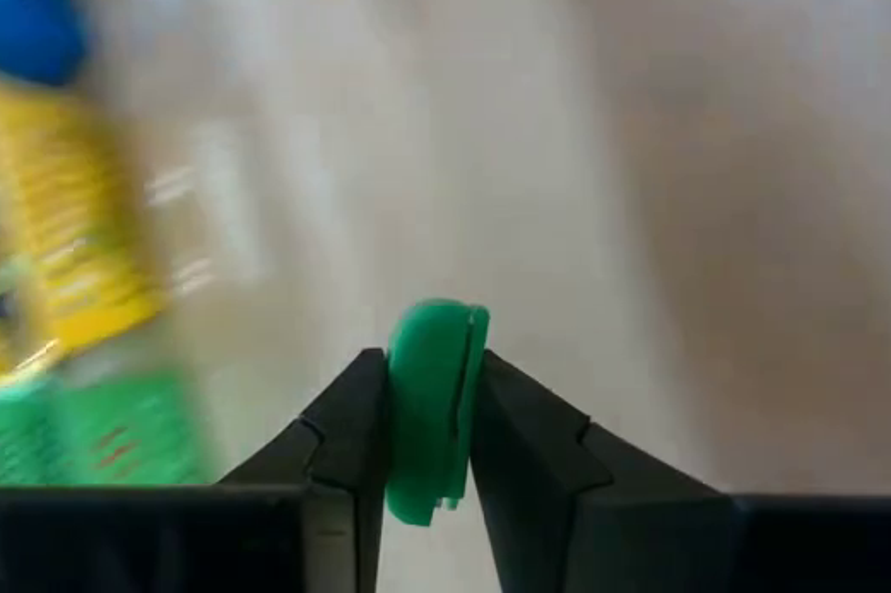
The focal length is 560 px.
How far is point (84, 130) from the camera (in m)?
0.237
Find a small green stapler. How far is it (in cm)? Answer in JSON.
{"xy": [430, 404], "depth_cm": 9.3}
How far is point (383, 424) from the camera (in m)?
0.080
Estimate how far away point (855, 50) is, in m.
0.099
